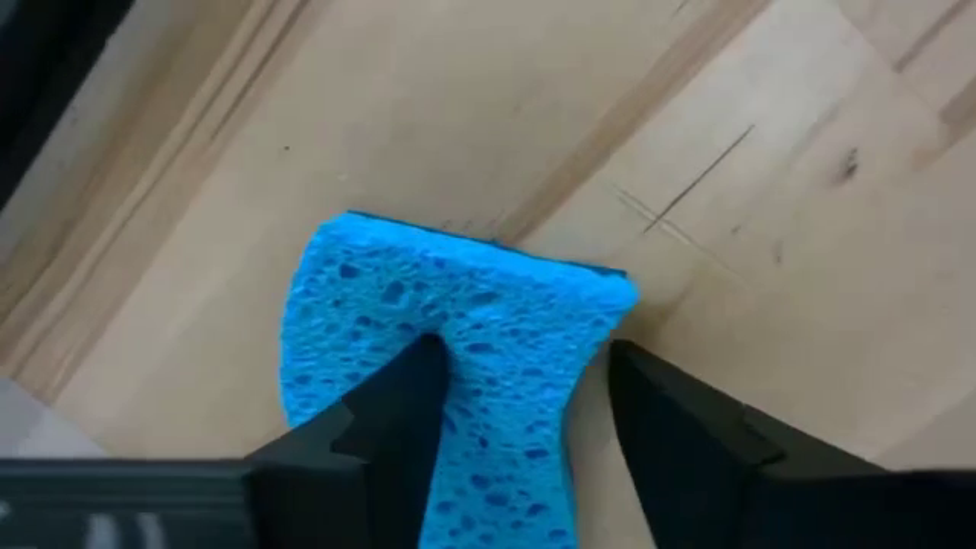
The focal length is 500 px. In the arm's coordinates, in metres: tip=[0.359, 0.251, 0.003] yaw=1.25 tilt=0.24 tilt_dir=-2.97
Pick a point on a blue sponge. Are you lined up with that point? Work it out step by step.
Blue sponge: pixel (450, 374)
Spot straight below the gripper: (537, 365)
Error right in the picture ≈ -0.016 m
Error up in the picture ≈ 0.003 m
Picture right, in the arm's axes = (cos(yaw), sin(yaw)) = (cos(1.25), sin(1.25)) = (0.315, 0.949)
Picture up, in the arm's axes = (-sin(yaw), cos(yaw)) = (-0.949, 0.315)
Move = error right × picture right + error up × picture up = -0.016 × (0.315, 0.949) + 0.003 × (-0.949, 0.315) = (-0.008, -0.014) m
New position = tip + move = (0.359, 0.251) + (-0.008, -0.014) = (0.351, 0.237) m
Length of the move = √((-0.008)² + (-0.014)²) = 0.016 m
Lined up (within 0.02 m)? 0.016 < 0.02, so yes
